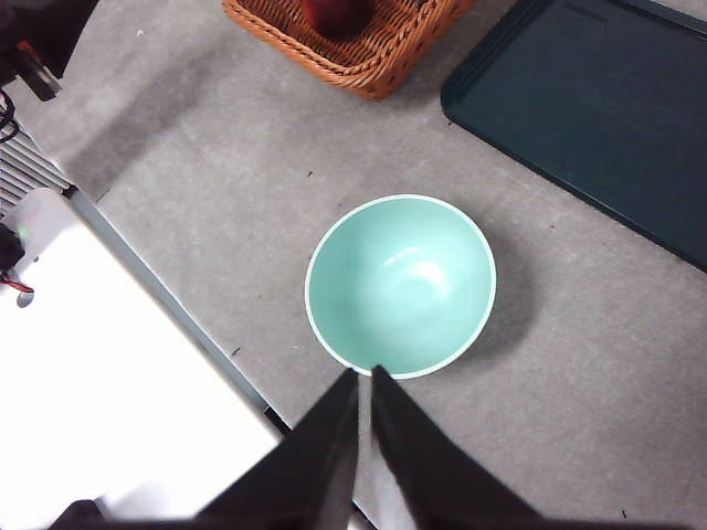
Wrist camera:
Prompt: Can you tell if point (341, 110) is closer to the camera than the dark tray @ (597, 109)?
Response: no

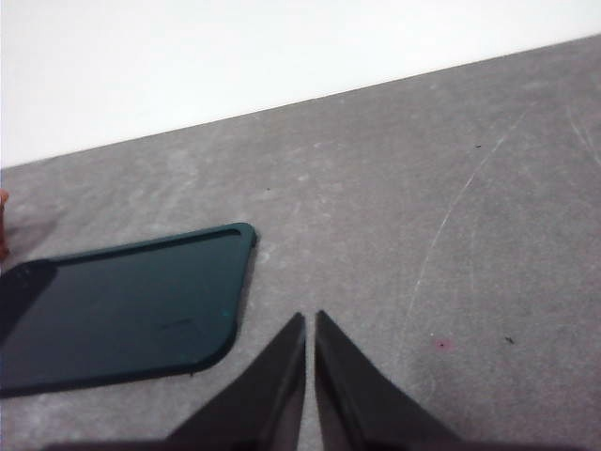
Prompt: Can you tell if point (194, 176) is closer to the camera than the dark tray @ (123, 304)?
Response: no

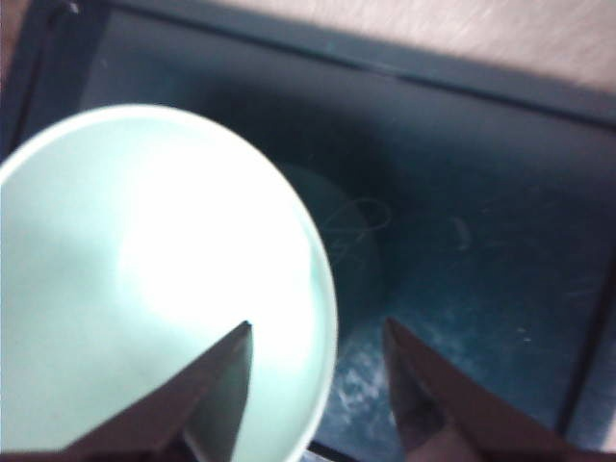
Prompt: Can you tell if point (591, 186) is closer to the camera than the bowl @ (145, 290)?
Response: yes

